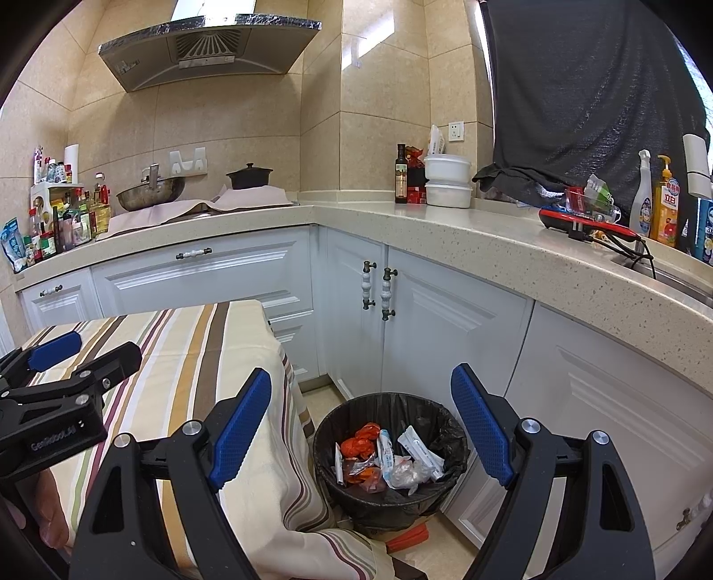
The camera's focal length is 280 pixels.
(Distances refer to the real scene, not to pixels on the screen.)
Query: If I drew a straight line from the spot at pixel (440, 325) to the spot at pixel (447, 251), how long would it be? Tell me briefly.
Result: I get 149mm.
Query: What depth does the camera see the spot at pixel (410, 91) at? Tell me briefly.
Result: Approximately 913mm.
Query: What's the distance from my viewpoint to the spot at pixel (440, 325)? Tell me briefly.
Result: Roughly 476mm.
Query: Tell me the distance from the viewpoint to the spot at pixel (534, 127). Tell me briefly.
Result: About 684mm from the camera.
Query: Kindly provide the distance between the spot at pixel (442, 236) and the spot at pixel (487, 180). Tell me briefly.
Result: Straight line: 617mm.
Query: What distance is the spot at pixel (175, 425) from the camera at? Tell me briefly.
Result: Somewhere near 235mm.
